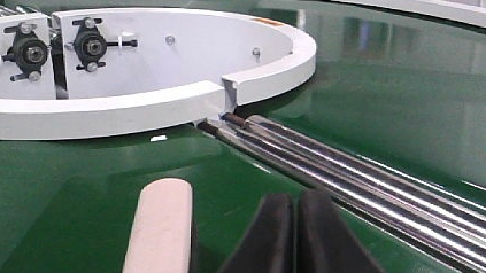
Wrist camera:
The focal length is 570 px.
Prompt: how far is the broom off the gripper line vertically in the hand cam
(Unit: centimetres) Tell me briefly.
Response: You need 13.7 cm down.

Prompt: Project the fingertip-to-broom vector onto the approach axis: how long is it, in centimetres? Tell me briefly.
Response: It's 16.9 cm.

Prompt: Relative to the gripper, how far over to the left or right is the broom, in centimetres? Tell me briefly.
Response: For the broom: 7.4 cm left.

